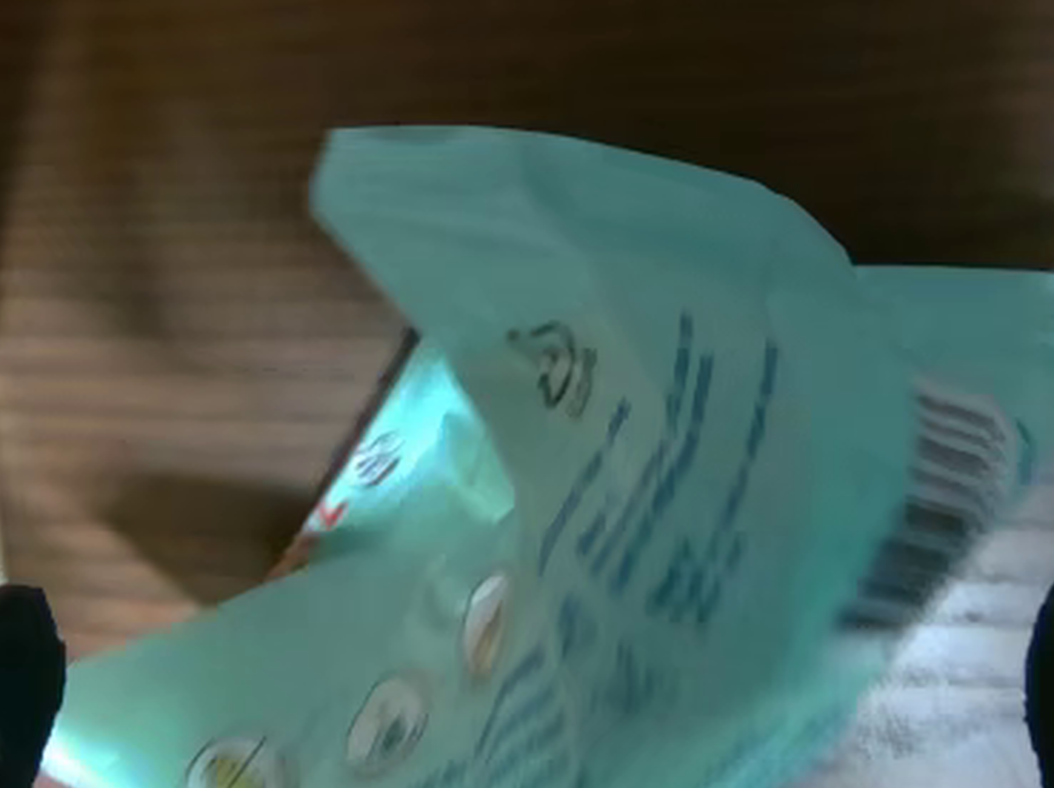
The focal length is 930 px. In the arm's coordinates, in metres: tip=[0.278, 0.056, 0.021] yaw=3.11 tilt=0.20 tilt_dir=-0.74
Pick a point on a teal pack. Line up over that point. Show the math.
Teal pack: pixel (709, 432)
Going straight down, the gripper lands at: (487, 644)
Error right in the image ≈ 0.019 m
Error up in the image ≈ 0.030 m
Image right, in the arm's axes = (cos(yaw), sin(yaw)) = (cos(3.11), sin(3.11)) = (-1.000, 0.032)
Image up, in the arm's axes = (-sin(yaw), cos(yaw)) = (-0.032, -1.000)
Move = error right × image right + error up × image up = 0.019 × (-1.000, 0.032) + 0.030 × (-0.032, -1.000) = (-0.020, -0.029) m
Goal = tip + move = (0.278, 0.056) + (-0.020, -0.029) = (0.258, 0.027) m
Distance to move = √((-0.020)² + (-0.029)²) = 0.035 m
Lined up to begin with (within 0.02 m)? 0.035 ≥ 0.02, so no
